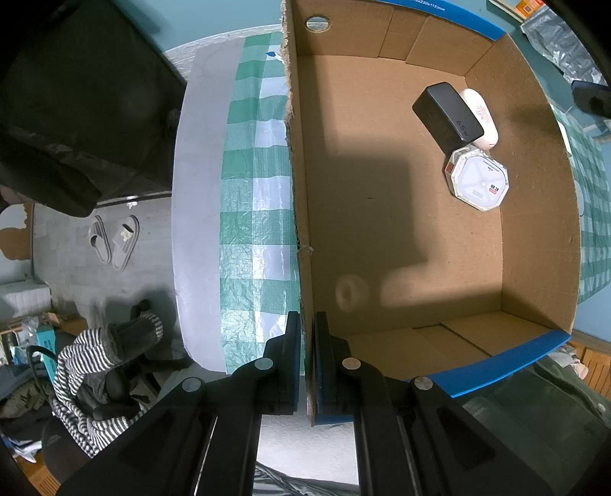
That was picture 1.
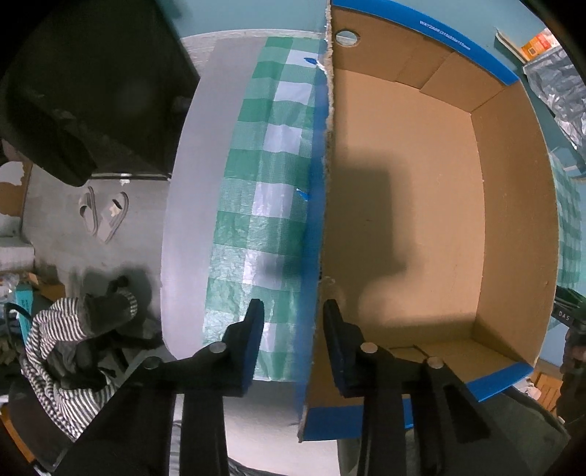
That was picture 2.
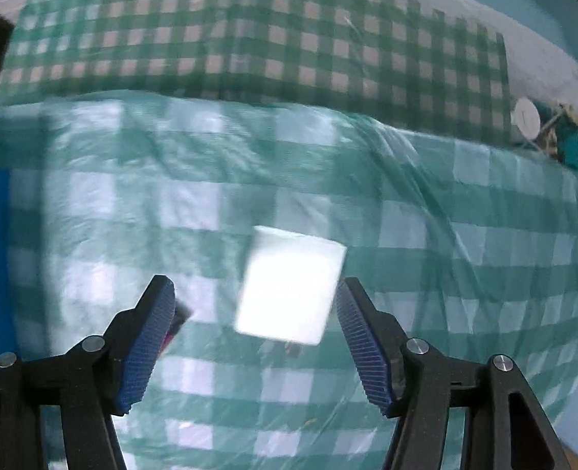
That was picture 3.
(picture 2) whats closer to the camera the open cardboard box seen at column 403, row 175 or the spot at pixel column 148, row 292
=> The open cardboard box seen at column 403, row 175.
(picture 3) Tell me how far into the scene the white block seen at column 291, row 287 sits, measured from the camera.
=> I'd say 164 millimetres.
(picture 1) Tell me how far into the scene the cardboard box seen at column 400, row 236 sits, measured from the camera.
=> The cardboard box seen at column 400, row 236 sits about 194 millimetres away.
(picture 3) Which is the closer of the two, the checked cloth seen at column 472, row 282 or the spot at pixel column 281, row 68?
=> The checked cloth seen at column 472, row 282.
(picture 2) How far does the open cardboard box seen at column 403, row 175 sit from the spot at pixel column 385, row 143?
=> Around 36 millimetres, point to point.
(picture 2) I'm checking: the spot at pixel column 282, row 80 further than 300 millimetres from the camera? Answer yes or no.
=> no
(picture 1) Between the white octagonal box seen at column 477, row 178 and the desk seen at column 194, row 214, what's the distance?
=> Around 268 millimetres, point to point.
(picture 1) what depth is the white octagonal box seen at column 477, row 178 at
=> Estimated at 165 millimetres.
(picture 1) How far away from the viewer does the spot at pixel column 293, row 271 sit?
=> 197 millimetres, roughly.
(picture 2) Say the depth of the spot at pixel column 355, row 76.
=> That's 188 millimetres.
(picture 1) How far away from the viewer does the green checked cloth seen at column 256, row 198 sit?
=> 197 millimetres or so.
